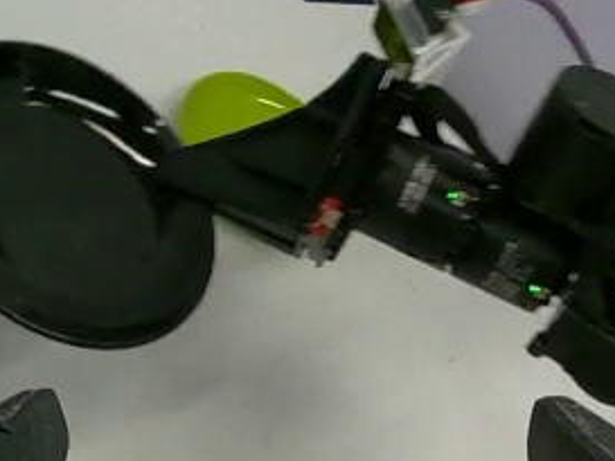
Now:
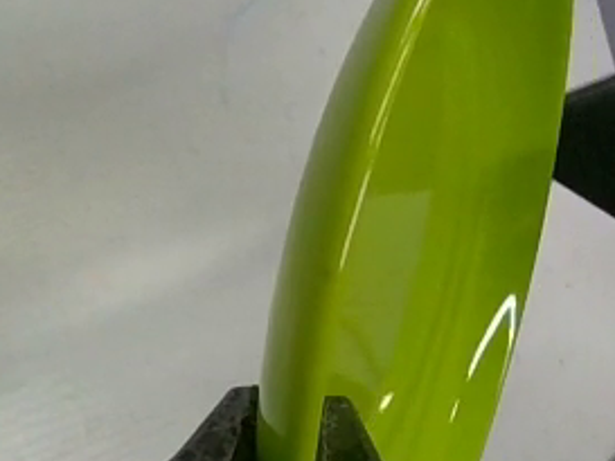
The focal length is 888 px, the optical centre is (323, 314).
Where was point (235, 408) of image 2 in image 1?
on the gripper
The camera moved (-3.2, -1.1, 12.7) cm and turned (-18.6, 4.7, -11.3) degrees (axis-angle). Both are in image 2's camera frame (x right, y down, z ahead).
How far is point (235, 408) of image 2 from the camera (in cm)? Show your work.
Same point in image 1: it moves with the camera, so can't triangulate
Estimated depth ≈ 13.2 cm
